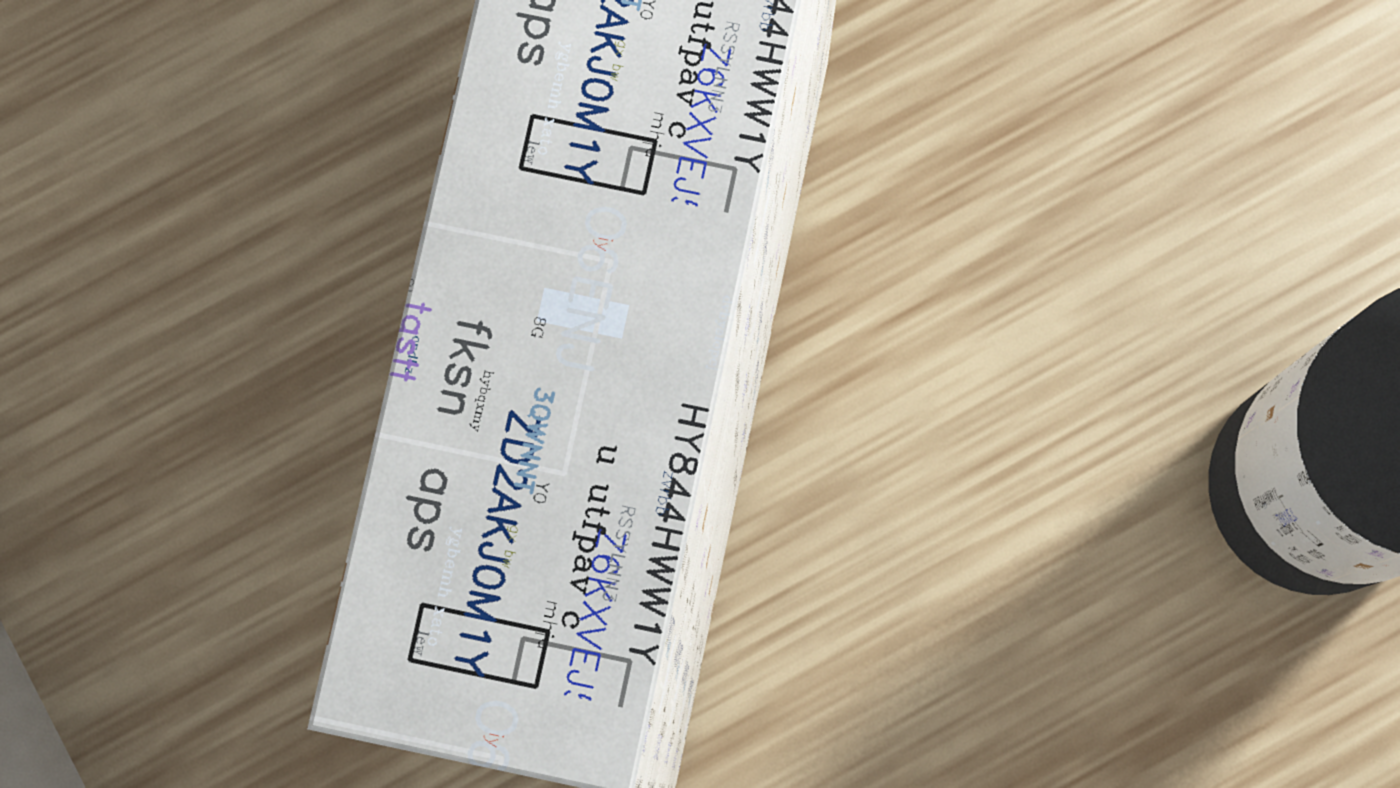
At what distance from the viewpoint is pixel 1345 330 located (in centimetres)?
59.3

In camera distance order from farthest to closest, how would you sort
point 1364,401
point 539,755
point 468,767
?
1. point 468,767
2. point 1364,401
3. point 539,755

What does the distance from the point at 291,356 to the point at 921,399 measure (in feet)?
0.564

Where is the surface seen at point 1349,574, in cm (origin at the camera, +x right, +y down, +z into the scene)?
(16.0, 4.4, 66.4)

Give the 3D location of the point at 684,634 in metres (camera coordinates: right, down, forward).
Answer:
(-0.003, 0.045, 0.508)

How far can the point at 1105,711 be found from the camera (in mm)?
719

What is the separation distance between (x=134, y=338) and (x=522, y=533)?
1.137 feet

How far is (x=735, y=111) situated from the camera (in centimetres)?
42.6

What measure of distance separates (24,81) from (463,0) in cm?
12.4

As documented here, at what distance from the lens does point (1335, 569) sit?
0.662 metres

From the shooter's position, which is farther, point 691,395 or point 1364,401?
point 1364,401

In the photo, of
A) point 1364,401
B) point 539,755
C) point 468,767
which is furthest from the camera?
point 468,767

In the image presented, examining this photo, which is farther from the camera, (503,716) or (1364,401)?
(1364,401)

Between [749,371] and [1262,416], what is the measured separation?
14.6cm

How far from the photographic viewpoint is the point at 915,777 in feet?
2.352

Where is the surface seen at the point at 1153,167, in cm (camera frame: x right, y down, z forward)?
(12.5, -6.2, 74.1)

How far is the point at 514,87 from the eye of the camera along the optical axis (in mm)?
427

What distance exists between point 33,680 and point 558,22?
360mm

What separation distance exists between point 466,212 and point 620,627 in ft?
0.228

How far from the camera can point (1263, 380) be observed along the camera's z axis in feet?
2.401

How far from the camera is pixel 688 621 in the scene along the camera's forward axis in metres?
0.516

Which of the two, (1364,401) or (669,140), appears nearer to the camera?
(669,140)

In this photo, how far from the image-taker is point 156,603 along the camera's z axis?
0.726 meters
